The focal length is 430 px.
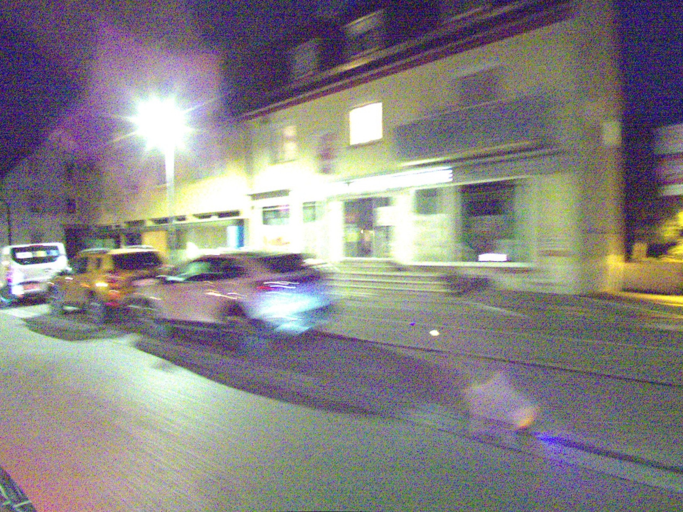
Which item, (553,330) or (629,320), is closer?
(553,330)

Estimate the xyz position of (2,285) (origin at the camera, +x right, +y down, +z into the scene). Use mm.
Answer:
(-10659, 913, 13017)

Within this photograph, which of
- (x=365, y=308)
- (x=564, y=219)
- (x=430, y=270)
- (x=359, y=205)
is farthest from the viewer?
(x=359, y=205)

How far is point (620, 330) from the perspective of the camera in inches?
259

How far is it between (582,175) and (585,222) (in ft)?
4.28

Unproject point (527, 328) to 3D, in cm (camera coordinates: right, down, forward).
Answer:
(295, 112, 688)

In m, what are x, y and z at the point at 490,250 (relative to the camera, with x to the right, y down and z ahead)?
(4.16, -0.15, 12.07)

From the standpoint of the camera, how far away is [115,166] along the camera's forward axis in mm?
26342

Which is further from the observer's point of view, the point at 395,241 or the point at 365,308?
the point at 395,241

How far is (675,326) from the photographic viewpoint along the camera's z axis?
22.0 feet

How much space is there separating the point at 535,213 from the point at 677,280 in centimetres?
1038

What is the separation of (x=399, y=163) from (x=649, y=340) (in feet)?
29.6

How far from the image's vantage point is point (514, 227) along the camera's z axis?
11733 millimetres

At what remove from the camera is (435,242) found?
1278 cm

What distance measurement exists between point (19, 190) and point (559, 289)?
125ft

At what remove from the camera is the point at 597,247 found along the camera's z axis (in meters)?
13.6

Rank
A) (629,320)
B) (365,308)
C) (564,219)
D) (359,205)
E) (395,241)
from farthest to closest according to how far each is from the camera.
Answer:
(359,205) > (395,241) > (564,219) > (365,308) > (629,320)

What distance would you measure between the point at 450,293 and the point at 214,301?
21.0 ft

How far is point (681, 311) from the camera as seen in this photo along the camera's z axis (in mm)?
8691

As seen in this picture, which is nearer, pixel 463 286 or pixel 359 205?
pixel 463 286

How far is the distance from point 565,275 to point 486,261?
1.93 m

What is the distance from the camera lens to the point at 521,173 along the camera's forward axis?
1116 centimetres

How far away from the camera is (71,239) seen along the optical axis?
3575cm
